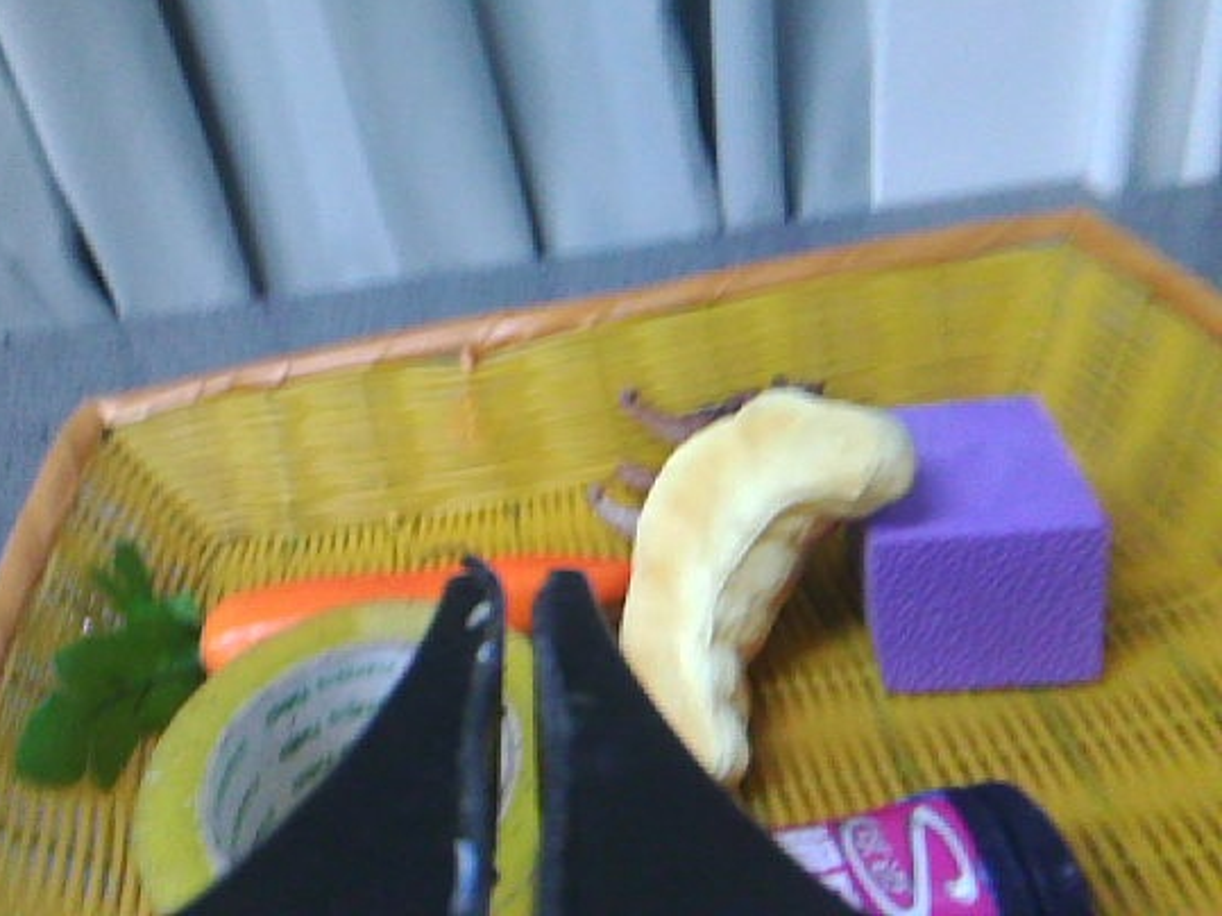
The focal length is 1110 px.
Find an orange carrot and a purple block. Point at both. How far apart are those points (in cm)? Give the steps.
Orange carrot: pixel (252, 617), depth ≈ 34.3 cm
Purple block: pixel (985, 545), depth ≈ 29.4 cm
Gap across the image ≈ 20.6 cm
Depth gap = 34.3 - 29.4 = 4.9 cm
Straight-line distance = √(gap across the image² + depth gap²) = √(20.6² + 4.9²) = 21.2 cm
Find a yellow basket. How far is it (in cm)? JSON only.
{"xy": [341, 440], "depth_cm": 42.3}
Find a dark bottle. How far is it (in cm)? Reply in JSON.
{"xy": [914, 862], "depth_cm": 23.5}
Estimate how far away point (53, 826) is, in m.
0.302
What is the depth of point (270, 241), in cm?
61.9
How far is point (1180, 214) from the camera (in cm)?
55.2
